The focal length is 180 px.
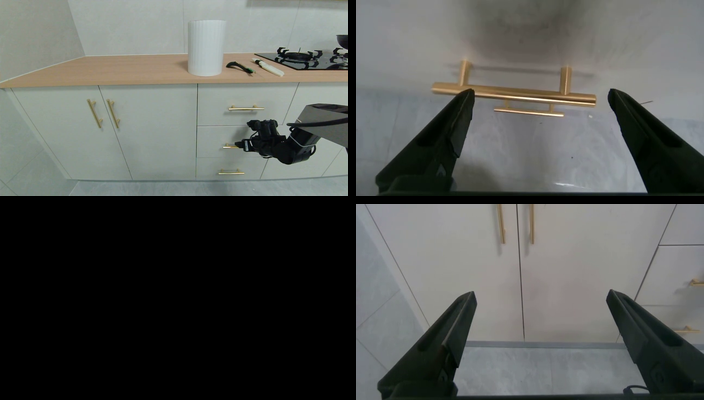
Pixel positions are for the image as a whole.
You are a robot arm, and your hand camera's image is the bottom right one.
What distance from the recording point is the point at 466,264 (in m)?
0.51

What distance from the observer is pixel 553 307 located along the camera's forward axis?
0.61 meters

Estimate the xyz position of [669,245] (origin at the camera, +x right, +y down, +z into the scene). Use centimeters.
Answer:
(36.6, -15.0, 46.2)

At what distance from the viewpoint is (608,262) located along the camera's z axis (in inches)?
19.53

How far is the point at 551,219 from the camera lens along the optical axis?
42.8 centimetres

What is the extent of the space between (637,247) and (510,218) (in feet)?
1.10

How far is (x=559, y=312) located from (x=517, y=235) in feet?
0.98

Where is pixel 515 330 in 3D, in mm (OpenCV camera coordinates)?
(-52, 104, 692)

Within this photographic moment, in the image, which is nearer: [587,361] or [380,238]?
[380,238]

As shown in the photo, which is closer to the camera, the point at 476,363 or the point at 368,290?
the point at 368,290

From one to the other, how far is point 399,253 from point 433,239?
11.9cm

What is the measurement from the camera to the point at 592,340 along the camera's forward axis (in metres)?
0.72

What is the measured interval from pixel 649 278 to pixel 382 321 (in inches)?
31.36

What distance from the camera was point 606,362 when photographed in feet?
2.53

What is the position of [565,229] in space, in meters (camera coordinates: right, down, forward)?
(0.091, -0.184, 0.441)

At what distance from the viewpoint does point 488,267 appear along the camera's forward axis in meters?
0.51

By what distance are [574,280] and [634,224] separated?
0.660ft

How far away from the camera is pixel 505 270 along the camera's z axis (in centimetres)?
52.2

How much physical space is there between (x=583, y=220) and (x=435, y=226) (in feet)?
1.19

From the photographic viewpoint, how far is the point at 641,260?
48.7cm

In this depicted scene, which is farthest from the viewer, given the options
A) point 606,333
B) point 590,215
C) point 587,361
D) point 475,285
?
point 587,361

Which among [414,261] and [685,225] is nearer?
[685,225]

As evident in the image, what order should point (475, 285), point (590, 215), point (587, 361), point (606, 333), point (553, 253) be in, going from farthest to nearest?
point (587, 361), point (606, 333), point (475, 285), point (553, 253), point (590, 215)
